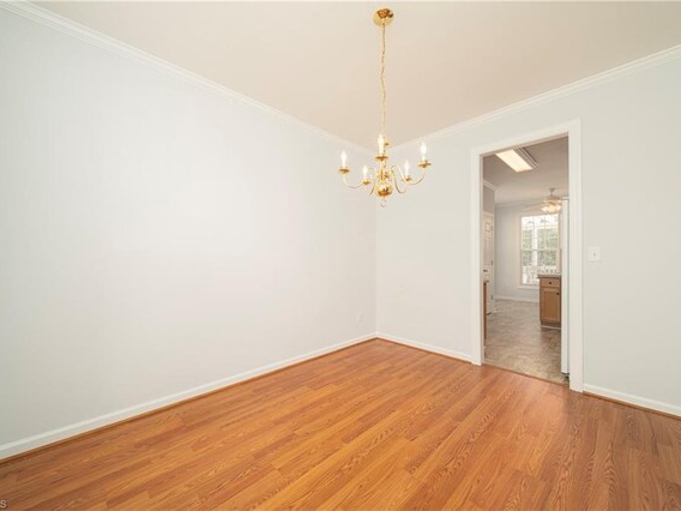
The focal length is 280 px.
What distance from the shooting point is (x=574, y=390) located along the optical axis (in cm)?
259

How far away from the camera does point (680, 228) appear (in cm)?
218

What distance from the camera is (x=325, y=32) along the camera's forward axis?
2019 millimetres

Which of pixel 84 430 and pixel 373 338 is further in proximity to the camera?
pixel 373 338

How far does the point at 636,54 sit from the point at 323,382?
3846mm

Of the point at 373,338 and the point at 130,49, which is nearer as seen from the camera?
the point at 130,49

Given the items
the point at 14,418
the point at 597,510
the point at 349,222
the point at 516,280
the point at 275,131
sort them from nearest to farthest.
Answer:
1. the point at 597,510
2. the point at 14,418
3. the point at 275,131
4. the point at 349,222
5. the point at 516,280

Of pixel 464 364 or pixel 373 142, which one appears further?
pixel 373 142

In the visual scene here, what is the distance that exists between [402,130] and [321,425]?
3361mm

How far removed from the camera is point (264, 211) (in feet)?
9.89

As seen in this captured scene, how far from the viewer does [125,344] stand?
2139mm

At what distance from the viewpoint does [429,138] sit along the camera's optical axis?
3.71 metres

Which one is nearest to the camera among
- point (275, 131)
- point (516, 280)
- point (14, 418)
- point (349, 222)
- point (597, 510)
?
point (597, 510)

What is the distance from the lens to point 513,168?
5.06 metres

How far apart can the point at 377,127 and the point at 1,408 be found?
4009 millimetres

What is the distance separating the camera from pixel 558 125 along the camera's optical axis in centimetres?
272

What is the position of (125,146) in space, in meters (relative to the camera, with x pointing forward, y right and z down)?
(2.15, -1.64, -0.83)

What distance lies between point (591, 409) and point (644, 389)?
465mm

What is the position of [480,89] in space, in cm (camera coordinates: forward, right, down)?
(270, 134, -159)

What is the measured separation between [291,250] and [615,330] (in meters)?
3.13

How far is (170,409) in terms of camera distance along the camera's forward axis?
91.4 inches

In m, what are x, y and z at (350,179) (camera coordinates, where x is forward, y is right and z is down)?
(3.96, 0.15, -1.07)

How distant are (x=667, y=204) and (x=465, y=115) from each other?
1.92 meters
